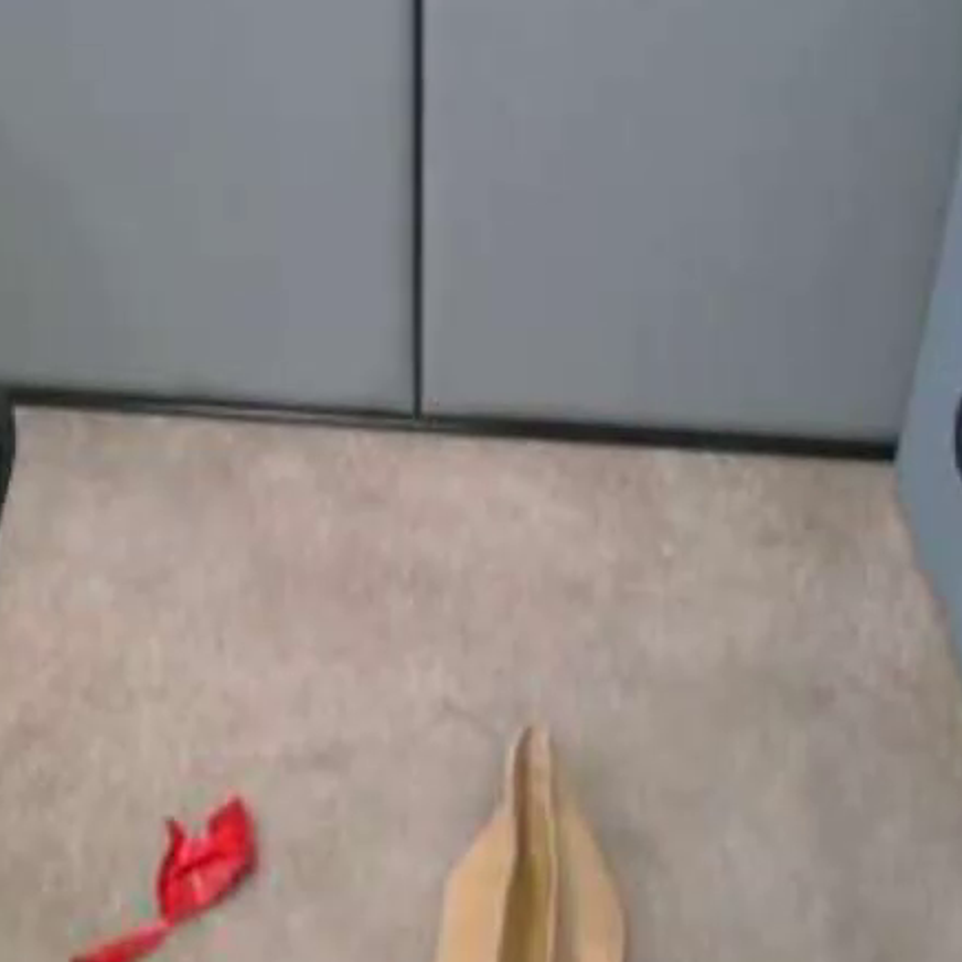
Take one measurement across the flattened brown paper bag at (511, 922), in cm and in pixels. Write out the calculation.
Real span: about 9.7 cm
Edges: (441, 916), (625, 932)
Span in the image = sqrt((625 - 441)^2 + (932 - 916)^2) = 185 px
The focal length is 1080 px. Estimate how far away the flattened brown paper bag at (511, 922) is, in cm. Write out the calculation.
Depth = focal length * real span / span in the image = 1080 * 9.7 / 185 = 56.6 cm
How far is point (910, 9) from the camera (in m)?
0.714
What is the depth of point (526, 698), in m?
0.699
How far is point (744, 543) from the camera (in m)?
0.814
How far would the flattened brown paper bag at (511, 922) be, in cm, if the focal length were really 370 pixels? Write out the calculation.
Depth = focal length * real span / span in the image = 370 * 9.7 / 185 = 19.4 cm
